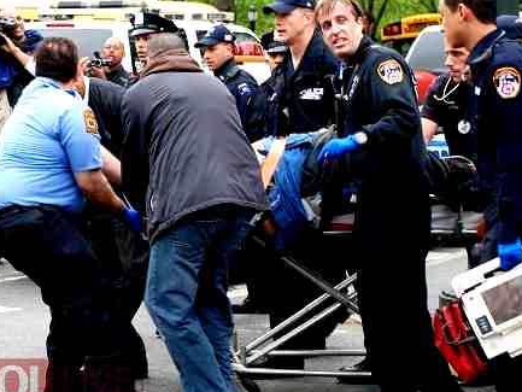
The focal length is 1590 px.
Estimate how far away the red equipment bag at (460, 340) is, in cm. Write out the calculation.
Edge pixels: (440, 298), (478, 381)
True size ≈ 36.2 cm
Size in pixels = √((478 − 440)² + (381 − 298)²) = 91 px
Distance from the camera = focal length × true size ÷ size in pixels = 1590 × 36.2 ÷ 91 = 632.5 cm
